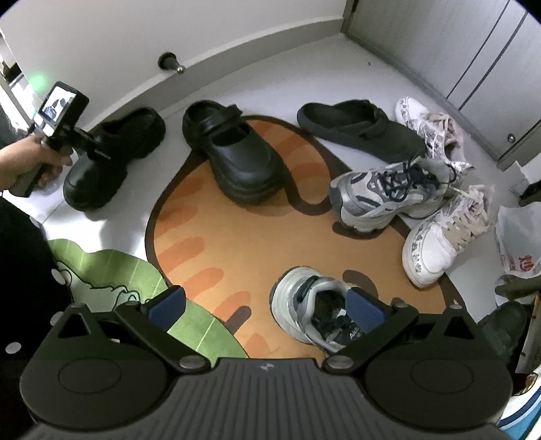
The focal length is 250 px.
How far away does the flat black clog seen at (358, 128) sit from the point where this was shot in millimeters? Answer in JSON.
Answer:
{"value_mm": 427}
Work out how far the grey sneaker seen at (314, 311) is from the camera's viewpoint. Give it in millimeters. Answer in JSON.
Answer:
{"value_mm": 280}
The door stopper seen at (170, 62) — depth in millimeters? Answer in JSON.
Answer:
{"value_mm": 404}
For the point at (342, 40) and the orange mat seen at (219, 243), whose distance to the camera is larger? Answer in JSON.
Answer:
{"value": "point at (342, 40)"}
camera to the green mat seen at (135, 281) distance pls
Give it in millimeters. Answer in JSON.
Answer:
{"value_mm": 377}
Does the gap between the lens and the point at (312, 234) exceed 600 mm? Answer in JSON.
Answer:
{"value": false}
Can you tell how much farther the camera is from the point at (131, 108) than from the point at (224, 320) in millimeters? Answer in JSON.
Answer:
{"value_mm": 64}
